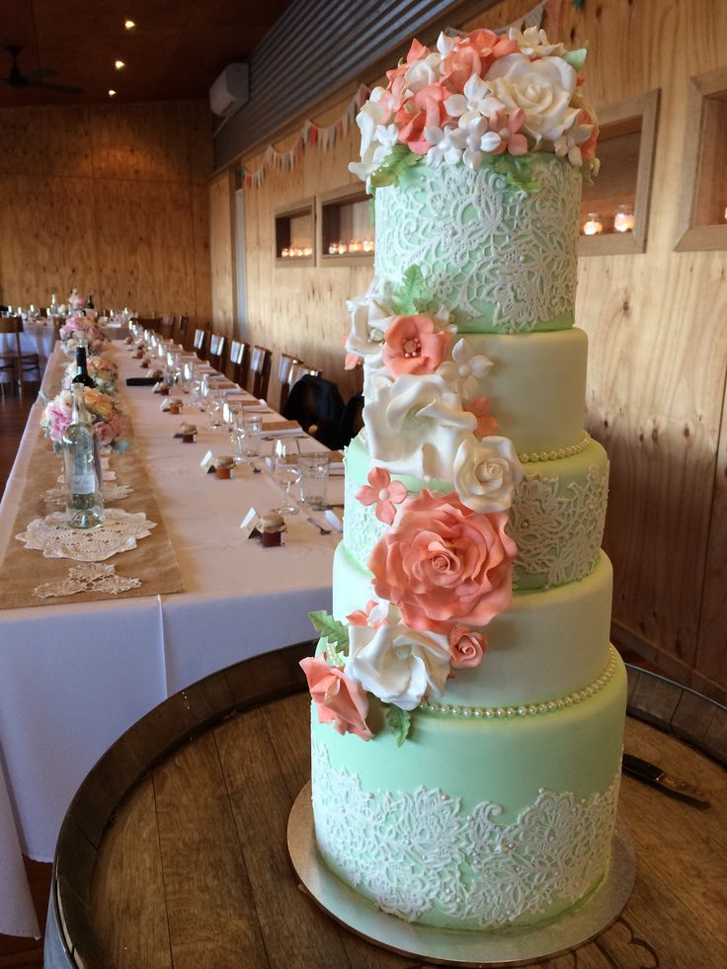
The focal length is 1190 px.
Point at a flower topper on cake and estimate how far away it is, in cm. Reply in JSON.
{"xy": [479, 108], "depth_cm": 97.6}
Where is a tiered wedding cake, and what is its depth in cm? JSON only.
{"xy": [469, 514], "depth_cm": 98.7}
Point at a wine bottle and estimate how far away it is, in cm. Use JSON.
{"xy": [81, 468], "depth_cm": 208.0}
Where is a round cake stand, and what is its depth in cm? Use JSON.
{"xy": [450, 937], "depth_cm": 108.0}
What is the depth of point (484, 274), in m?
1.03
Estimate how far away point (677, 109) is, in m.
2.54
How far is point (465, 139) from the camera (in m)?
0.98
